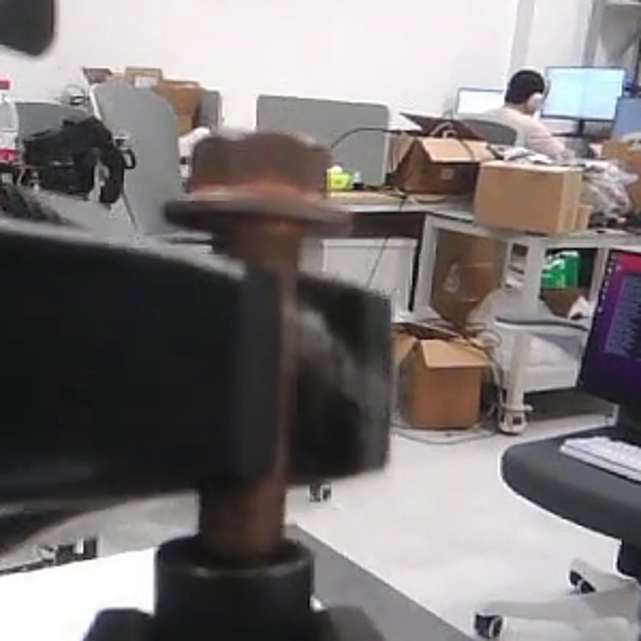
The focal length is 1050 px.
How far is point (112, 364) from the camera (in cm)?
10.8
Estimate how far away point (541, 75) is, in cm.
539.7
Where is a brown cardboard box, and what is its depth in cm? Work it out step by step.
Pixel: (439, 368)
Endpoints: (442, 340), (442, 428)
Span in pixels = 428 − 340 = 88 px
True span ≈ 29.7 cm
Distance = focal length × true span ÷ span in pixels = 1050 × 29.7 ÷ 88 = 354.4 cm
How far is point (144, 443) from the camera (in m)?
0.11
